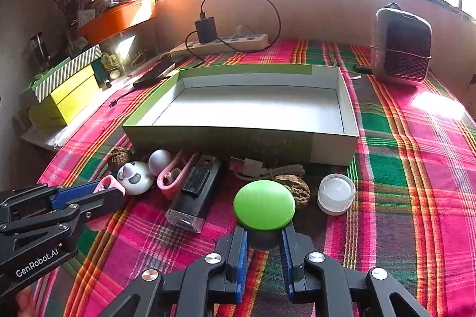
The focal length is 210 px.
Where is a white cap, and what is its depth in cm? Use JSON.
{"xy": [336, 193], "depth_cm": 13.9}
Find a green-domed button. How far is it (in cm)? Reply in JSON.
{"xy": [264, 205], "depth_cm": 10.8}
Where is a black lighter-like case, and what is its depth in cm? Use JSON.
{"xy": [196, 193], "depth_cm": 14.4}
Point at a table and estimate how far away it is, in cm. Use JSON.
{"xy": [431, 176], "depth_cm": 15.7}
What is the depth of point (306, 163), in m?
0.18
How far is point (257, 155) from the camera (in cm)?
18.5
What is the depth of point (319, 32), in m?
0.46
